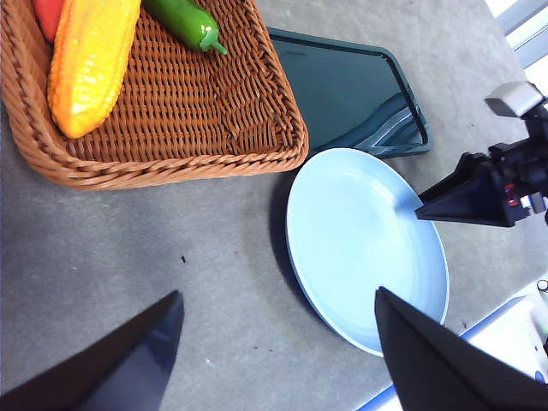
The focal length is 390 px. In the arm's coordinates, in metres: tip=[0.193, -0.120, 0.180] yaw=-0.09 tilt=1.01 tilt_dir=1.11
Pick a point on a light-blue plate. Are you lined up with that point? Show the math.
Light-blue plate: pixel (356, 235)
Going straight down, the gripper lands at: (151, 373)
Gap right in the image ≈ 0.178 m
Gap up in the image ≈ 0.140 m
Image right, in the arm's axes = (cos(yaw), sin(yaw)) = (cos(-0.09), sin(-0.09)) = (0.996, -0.090)
Image up, in the arm's axes = (-sin(yaw), cos(yaw)) = (0.090, 0.996)
Move = gap right × image right + gap up × image up = 0.178 × (0.996, -0.090) + 0.140 × (0.090, 0.996) = (0.190, 0.123) m
Goal = tip + move = (0.193, -0.120) + (0.190, 0.123) = (0.383, 0.003) m
Distance to move = √(0.190² + 0.123²) = 0.226 m
Lined up (within 0.02 m)? 0.226 ≥ 0.02, so no
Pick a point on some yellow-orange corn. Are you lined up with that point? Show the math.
Yellow-orange corn: pixel (96, 30)
Going straight down, the gripper lands at: (151, 373)
Gap right in the image ≈ -0.086 m
Gap up in the image ≈ 0.188 m
Image right, in the arm's axes = (cos(yaw), sin(yaw)) = (cos(-0.09), sin(-0.09)) = (0.996, -0.090)
Image up, in the arm's axes = (-sin(yaw), cos(yaw)) = (0.090, 0.996)
Move = gap right × image right + gap up × image up = -0.086 × (0.996, -0.090) + 0.188 × (0.090, 0.996) = (-0.069, 0.195) m
Goal = tip + move = (0.193, -0.120) + (-0.069, 0.195) = (0.124, 0.075) m
Distance to move = √((-0.069)² + 0.195²) = 0.207 m
Lined up (within 0.02 m)? 0.207 ≥ 0.02, so no
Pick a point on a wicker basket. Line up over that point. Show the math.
Wicker basket: pixel (197, 115)
Going straight down, the gripper lands at: (151, 373)
Gap right in the image ≈ -0.003 m
Gap up in the image ≈ 0.200 m
Image right, in the arm's axes = (cos(yaw), sin(yaw)) = (cos(-0.09), sin(-0.09)) = (0.996, -0.090)
Image up, in the arm's axes = (-sin(yaw), cos(yaw)) = (0.090, 0.996)
Move = gap right × image right + gap up × image up = -0.003 × (0.996, -0.090) + 0.200 × (0.090, 0.996) = (0.015, 0.199) m
Goal = tip + move = (0.193, -0.120) + (0.015, 0.199) = (0.208, 0.079) m
Distance to move = √(0.015² + 0.199²) = 0.200 m
Lined up to begin with (within 0.02 m)? 0.200 ≥ 0.02, so no
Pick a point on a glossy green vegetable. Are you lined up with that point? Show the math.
Glossy green vegetable: pixel (183, 17)
Going straight down, the gripper lands at: (151, 373)
Gap right in the image ≈ -0.034 m (as if seen from straight overhead; perspective puts the point's pixel right of the landing spot)
Gap up in the image ≈ 0.263 m
Image right, in the arm's axes = (cos(yaw), sin(yaw)) = (cos(-0.09), sin(-0.09)) = (0.996, -0.090)
Image up, in the arm's axes = (-sin(yaw), cos(yaw)) = (0.090, 0.996)
Move = gap right × image right + gap up × image up = -0.034 × (0.996, -0.090) + 0.263 × (0.090, 0.996) = (-0.010, 0.265) m
Goal = tip + move = (0.193, -0.120) + (-0.010, 0.265) = (0.183, 0.145) m
Distance to move = √((-0.010)² + 0.265²) = 0.265 m
Lined up (within 0.02 m)? 0.265 ≥ 0.02, so no
